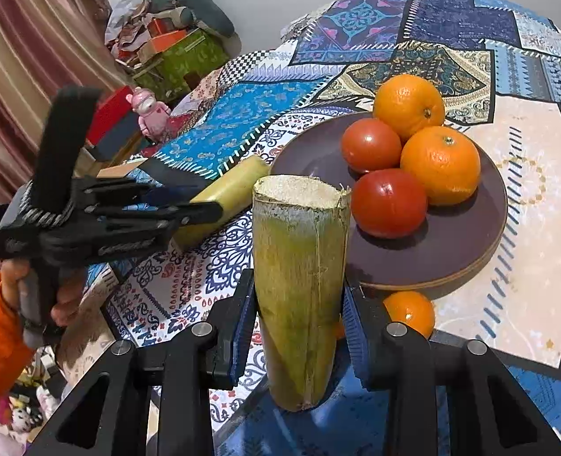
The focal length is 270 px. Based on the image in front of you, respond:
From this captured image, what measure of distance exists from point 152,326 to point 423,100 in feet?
0.905

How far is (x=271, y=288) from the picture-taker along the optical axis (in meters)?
0.099

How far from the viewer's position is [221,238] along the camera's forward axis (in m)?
0.229

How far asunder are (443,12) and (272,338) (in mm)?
563

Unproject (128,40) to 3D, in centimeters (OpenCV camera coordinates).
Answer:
(-95.4, -111.5, 118.1)

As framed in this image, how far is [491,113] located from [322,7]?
53.4 cm

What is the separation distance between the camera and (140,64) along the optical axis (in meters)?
1.197

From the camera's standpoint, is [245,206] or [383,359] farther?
[245,206]

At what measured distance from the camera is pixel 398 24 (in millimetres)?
345

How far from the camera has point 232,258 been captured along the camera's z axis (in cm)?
20.8

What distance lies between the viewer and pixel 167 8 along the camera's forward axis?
3.605 ft

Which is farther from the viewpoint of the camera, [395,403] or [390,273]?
[390,273]

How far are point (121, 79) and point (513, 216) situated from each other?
1850 mm

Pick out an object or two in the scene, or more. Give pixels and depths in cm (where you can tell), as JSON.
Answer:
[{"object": "patchwork tablecloth", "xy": [538, 228]}, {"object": "loose orange", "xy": [410, 312], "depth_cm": 12.4}, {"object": "dark purple plate", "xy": [450, 246], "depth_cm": 15.4}, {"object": "pink toy", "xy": [149, 111], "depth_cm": 84.2}]

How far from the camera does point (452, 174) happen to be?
151 mm

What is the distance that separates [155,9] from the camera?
1121mm

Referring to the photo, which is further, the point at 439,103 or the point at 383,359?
the point at 439,103

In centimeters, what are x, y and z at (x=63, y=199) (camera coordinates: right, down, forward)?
(-12.4, -1.4, 12.0)
